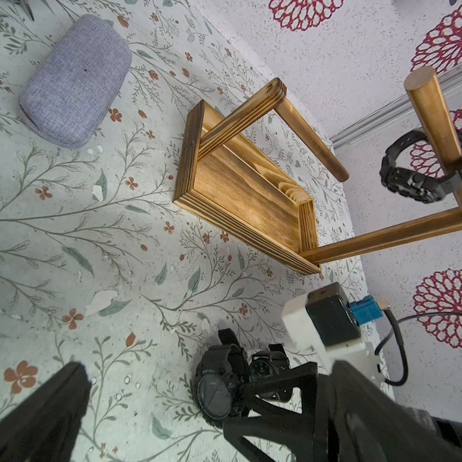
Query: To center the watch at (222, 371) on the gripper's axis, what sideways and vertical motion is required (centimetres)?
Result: right: 0.8 cm, down: 14.4 cm
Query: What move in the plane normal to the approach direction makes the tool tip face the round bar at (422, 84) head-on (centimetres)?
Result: right: 15.5 cm, up: 9.1 cm
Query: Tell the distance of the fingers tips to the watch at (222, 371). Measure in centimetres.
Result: 17.9 cm
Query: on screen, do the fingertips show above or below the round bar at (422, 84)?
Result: below
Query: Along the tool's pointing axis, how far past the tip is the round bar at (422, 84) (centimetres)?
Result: 15.3 cm
